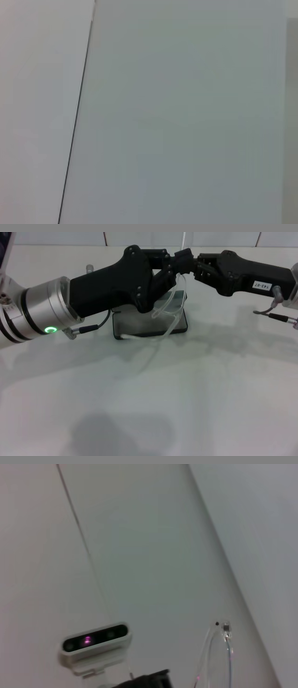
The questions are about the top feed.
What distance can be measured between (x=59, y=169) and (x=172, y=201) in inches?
7.89

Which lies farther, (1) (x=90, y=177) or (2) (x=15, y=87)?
(1) (x=90, y=177)

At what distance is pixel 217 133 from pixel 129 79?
0.190 m

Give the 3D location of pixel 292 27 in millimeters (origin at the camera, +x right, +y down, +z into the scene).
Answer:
(575, -343, 1888)

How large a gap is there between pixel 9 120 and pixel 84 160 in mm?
207

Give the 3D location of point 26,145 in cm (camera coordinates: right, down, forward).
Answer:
(-17.9, 4.9, 71.5)

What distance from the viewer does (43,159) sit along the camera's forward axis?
76.6cm

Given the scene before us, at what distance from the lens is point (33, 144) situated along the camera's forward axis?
0.737m

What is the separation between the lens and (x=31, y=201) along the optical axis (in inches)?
29.08

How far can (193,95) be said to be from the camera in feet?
2.831

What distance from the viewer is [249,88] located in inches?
33.86

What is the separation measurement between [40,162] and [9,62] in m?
0.175

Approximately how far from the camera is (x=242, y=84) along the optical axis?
863mm

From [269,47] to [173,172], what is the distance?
294mm

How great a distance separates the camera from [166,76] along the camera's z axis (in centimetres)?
87.6

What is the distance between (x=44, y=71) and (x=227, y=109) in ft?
1.064

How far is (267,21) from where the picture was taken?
0.894 meters

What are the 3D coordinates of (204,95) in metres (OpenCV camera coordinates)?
(0.102, -0.030, 0.862)

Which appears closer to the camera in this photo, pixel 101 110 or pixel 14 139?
pixel 14 139

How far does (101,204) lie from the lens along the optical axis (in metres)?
0.825
